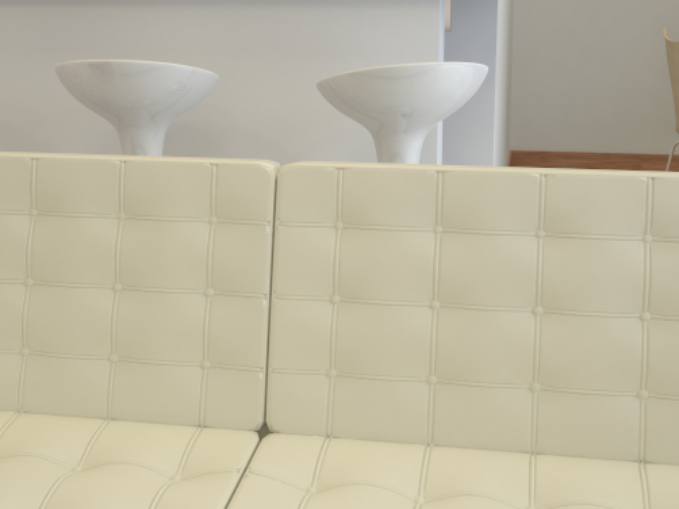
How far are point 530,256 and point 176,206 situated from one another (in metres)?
0.66

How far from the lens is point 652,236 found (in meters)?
2.12

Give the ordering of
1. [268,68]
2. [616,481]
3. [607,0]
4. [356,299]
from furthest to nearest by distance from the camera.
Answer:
[607,0] → [268,68] → [356,299] → [616,481]

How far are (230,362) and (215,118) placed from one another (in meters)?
1.58

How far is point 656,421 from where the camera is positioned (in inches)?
83.1

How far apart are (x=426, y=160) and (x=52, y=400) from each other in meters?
1.65

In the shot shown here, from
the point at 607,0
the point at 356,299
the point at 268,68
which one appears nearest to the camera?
the point at 356,299

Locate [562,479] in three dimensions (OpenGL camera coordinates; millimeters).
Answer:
(370, -375, -2050)

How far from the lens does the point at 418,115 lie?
3.08 m

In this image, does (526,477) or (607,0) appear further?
(607,0)

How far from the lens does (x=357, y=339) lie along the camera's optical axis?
2187mm

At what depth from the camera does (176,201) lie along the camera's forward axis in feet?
7.37

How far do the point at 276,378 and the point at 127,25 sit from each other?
1786 mm

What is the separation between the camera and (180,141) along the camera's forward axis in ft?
12.2

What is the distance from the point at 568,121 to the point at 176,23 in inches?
136

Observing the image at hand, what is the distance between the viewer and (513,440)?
215 cm

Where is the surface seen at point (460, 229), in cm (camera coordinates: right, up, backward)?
(22, 5, -217)

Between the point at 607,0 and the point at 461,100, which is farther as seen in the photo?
the point at 607,0

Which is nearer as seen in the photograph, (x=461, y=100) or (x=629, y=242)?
(x=629, y=242)

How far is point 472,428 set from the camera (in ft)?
7.07

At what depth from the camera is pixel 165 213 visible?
7.37 ft

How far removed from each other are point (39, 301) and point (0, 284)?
0.09m

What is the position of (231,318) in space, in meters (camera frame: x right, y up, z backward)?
(-0.20, -0.12, -2.23)
